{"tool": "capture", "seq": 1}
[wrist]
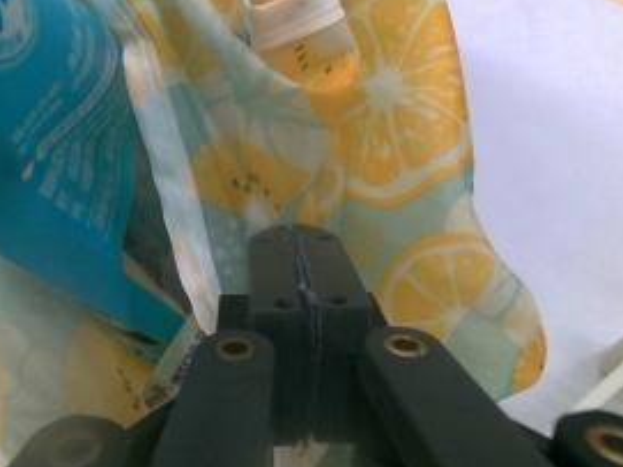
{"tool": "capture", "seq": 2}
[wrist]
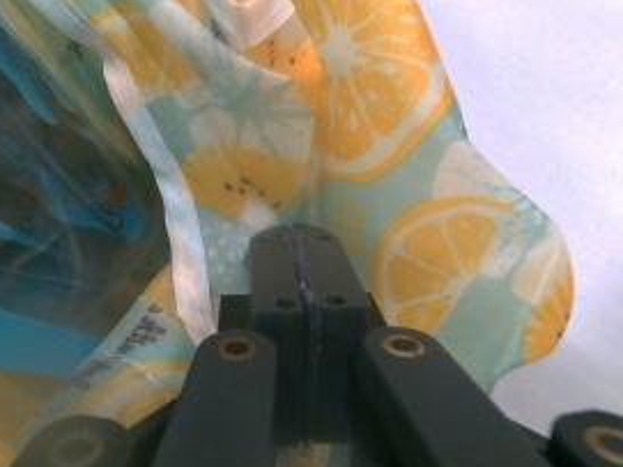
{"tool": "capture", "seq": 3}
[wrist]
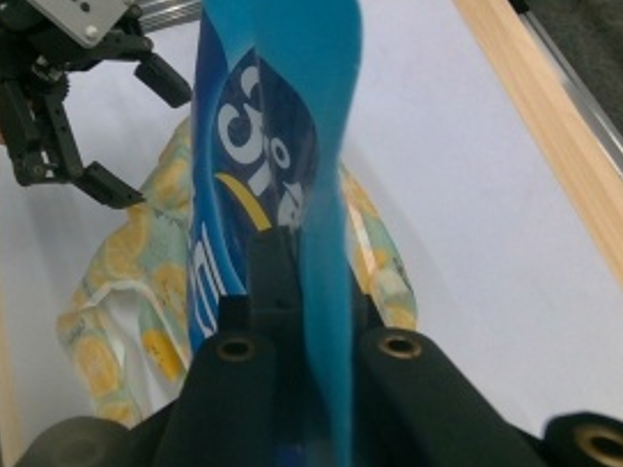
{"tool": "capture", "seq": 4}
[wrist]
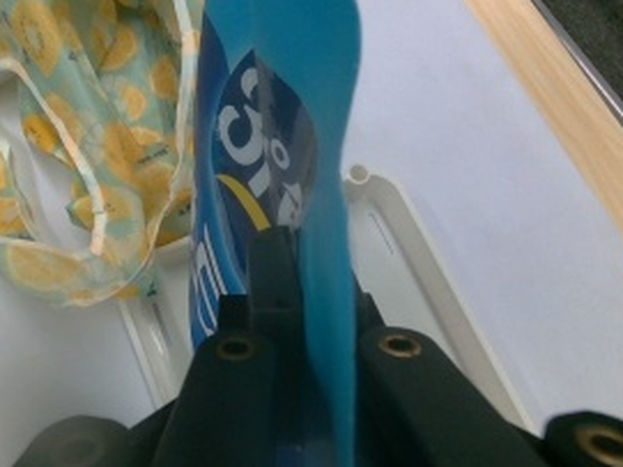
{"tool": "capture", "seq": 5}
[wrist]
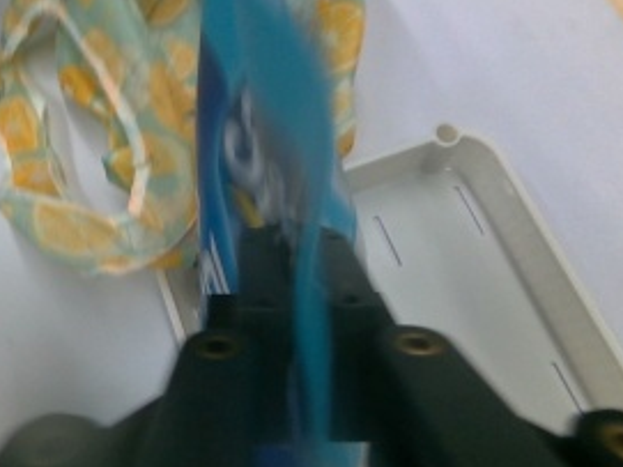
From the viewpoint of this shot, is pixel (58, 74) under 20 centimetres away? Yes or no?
no

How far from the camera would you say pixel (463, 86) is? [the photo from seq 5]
about 36.2 centimetres

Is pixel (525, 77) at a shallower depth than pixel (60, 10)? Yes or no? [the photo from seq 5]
no

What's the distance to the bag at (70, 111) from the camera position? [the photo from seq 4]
about 29.6 centimetres

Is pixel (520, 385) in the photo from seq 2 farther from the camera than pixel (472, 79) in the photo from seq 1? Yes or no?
no

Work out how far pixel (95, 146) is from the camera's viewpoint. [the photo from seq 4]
about 29.7 centimetres

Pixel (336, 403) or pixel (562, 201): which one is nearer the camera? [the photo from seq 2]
pixel (336, 403)

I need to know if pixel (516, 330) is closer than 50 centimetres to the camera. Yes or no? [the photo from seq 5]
yes

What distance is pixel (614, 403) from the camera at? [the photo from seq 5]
about 28.1 centimetres

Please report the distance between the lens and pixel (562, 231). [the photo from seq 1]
about 24.6 centimetres

